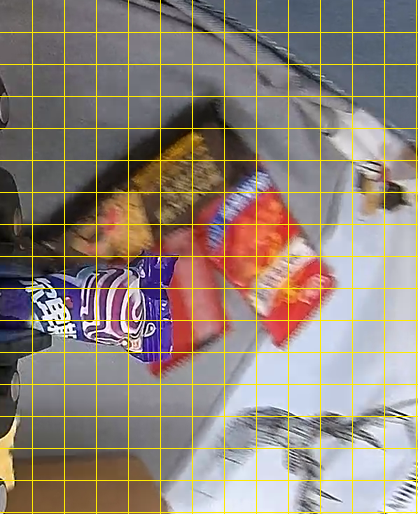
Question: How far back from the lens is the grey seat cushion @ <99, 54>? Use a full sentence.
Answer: Seen from the camera, the grey seat cushion @ <99, 54> lies at a depth of 20.5 cm.

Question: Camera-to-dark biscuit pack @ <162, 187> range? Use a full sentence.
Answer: Judging by eye, the dark biscuit pack @ <162, 187> is 23.7 cm from the camera.

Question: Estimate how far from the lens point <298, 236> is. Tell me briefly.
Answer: From the lens, point <298, 236> is about 31.9 cm away.

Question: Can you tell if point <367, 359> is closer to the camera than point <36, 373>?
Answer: No

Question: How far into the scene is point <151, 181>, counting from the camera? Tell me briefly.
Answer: The distance from the camera to point <151, 181> is 23.2 cm.

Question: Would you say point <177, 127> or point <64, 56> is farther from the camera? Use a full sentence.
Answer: Checking point <177, 127> against point <64, 56>, the farther from the camera turns out to be point <177, 127>.

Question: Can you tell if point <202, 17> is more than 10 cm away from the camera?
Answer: Yes

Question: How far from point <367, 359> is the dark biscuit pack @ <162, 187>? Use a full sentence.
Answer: distance from the dark biscuit pack @ <162, 187> to point <367, 359> is roughly 27.0 cm

